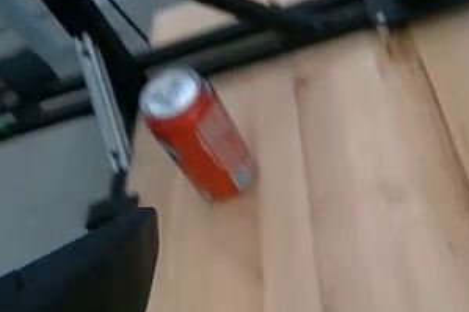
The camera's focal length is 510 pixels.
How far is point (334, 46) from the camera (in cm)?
58.8
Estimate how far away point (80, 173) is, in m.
1.843
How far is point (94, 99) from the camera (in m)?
0.567
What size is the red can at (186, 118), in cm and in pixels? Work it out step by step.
Real span ≈ 13.1 cm
Edges: (157, 74), (236, 193)
Span in pixels = √((236 - 157)² + (193 - 74)²) = 143 px
